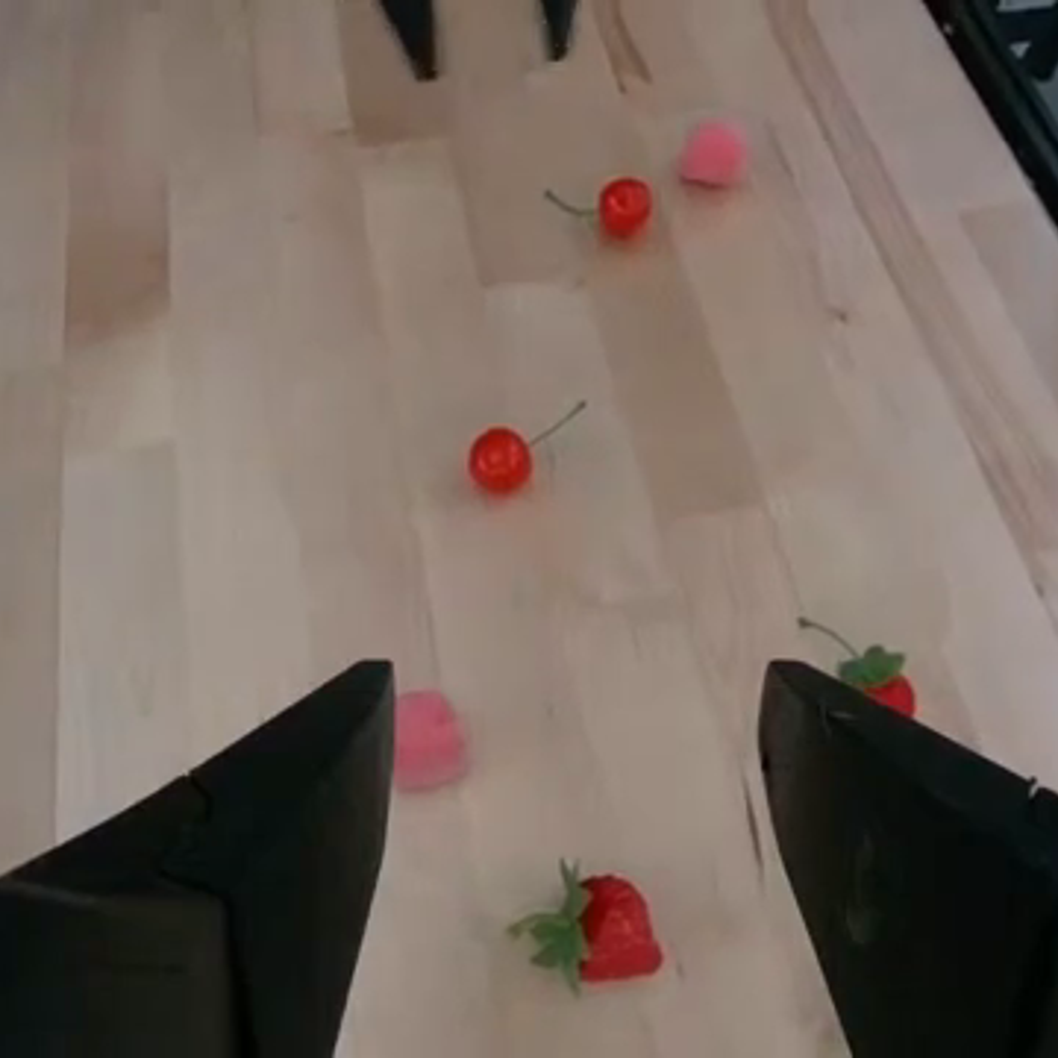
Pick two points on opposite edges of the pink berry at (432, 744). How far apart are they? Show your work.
Actual span ≈ 3.7 cm
Endpoints: (432, 689), (432, 792)
Span in the image = 792 − 689 = 103 px
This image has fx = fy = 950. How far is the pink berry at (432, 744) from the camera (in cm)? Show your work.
Depth = focal length × actual span / span in the image = 950 × 3.7 / 103 = 34.1 cm
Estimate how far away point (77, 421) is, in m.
0.403
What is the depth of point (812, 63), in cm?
51.2
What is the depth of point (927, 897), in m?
0.070
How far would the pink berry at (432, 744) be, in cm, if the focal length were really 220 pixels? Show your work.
Depth = focal length × actual span / span in the image = 220 × 3.7 / 103 = 7.9 cm
